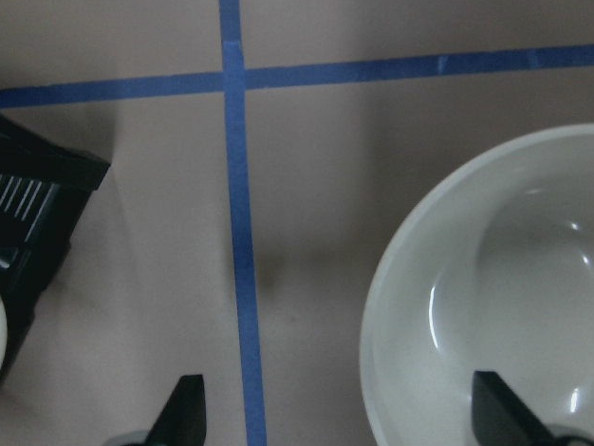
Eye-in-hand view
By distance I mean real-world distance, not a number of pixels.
The direct distance between point column 318, row 366 and point column 295, row 130 works out to 0.116 meters.
The estimated depth of point column 318, row 366 from the camera is 0.217 meters.
The distance separating point column 123, row 130 and point column 460, row 395 is roughly 0.207 meters.
The depth of point column 393, row 213 is 0.210 meters.
Looking through the camera, point column 112, row 182 is about 0.218 meters away.
As far as I can tell, point column 460, row 395 is 0.209 meters from the camera.
A straight line from point column 393, row 213 to point column 566, row 97 would be 0.096 meters long.
Point column 566, row 97 appears at a camera distance of 0.203 meters.
